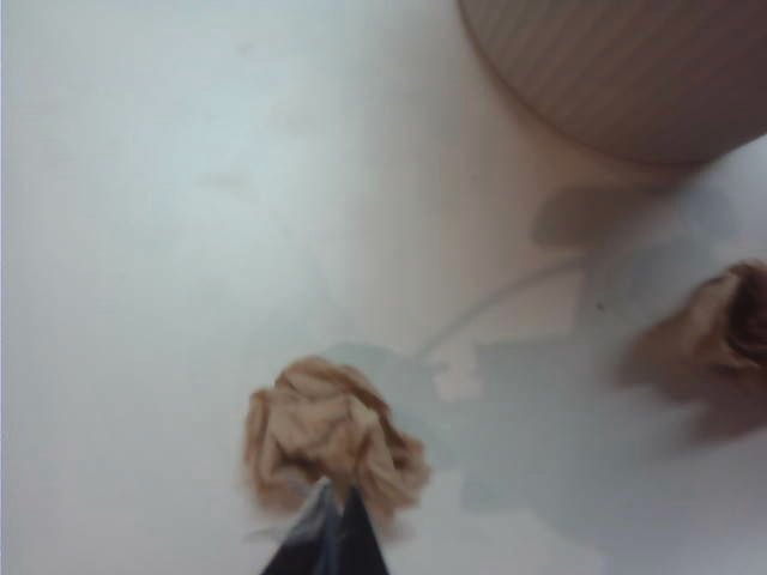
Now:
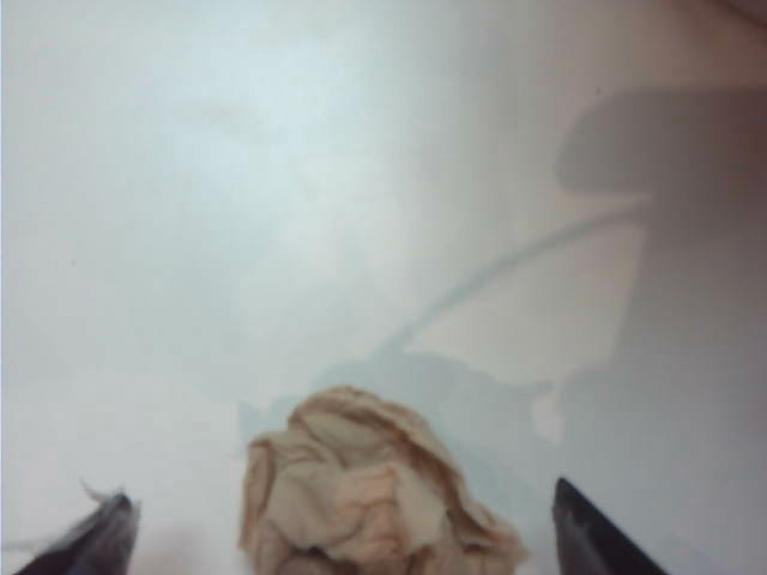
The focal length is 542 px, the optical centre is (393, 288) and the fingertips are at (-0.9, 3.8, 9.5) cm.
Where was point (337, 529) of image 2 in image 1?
[313, 436]
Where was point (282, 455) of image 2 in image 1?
[273, 401]
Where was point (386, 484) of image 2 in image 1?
[344, 408]
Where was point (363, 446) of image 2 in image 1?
[326, 393]
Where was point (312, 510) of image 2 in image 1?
[296, 427]
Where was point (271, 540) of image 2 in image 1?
[270, 448]
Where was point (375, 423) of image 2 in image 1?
[334, 378]
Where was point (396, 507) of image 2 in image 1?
[350, 420]
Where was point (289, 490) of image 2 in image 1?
[281, 416]
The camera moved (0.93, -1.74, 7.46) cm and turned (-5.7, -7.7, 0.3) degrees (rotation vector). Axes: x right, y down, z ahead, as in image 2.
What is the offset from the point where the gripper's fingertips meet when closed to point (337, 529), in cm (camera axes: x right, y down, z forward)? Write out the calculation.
Match in image 1: (313, 436)
Lens distortion: small
Without the rotation = (313, 436) rotated by (5.7, 7.7, -0.3) degrees = (388, 378)
Shift in y = 378 - 529 = -151 px
Pixels from centre = 378 - 288 = 90 px
Depth = (focal length * move down - pixels from centre * move ahead) / shift = (542 * (-1.74) - 90 * 7.46) / (-151) = (-943.08 - 671.4) / (-151) = -1614.48 / (-151) = 10.7 cm
Right of the camera = (x - centre x) * depth / focal length = (337 - 393) * 10.7 / 542 = -1.1 cm
Down from the camera = (y - centre y) * depth / focal length = (529 - 288) * 10.7 / 542 = 4.8 cm
Offset = (right, down, depth) - fingertips = (-1.1, 4.8, 10.7) - (-0.9, 3.8, 9.5) = (-0.2, 1.0, 1.2) cm
Is that point where the fingertips would close? maybe
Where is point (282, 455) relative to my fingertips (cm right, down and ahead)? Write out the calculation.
Match in image 1: (273, 401)
Lens distortion: small
Without the rotation = (273, 401) rotated by (5.7, 7.7, -0.3) degrees = (349, 344)
Shift in y = 344 - 455 = -111 px
Pixels from centre = 344 - 288 = 56 px
Depth = (focal length * move down - pixels from centre * move ahead) / shift = (542 * (-1.74) - 56 * 7.46) / (-111) = (-943.08 - 417.76) / (-111) = -1360.84 / (-111) = 12.3 cm
Right of the camera = (x - centre x) * depth / focal length = (282 - 393) * 12.3 / 542 = -2.5 cm
Down from the camera = (y - centre y) * depth / focal length = (455 - 288) * 12.3 / 542 = 3.8 cm
Offset = (right, down, depth) - fingertips = (-2.5, 3.8, 12.3) - (-0.9, 3.8, 9.5) = (-1.6, 0.0, 2.8) cm
Is that point where the fingertips would close? no
